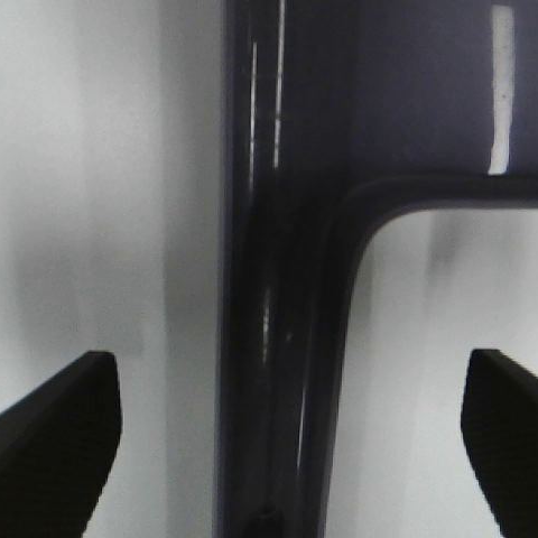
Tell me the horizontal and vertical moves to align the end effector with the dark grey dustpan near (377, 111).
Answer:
22 millimeters to the right; 55 millimeters up
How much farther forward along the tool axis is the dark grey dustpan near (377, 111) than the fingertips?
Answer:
39 millimeters
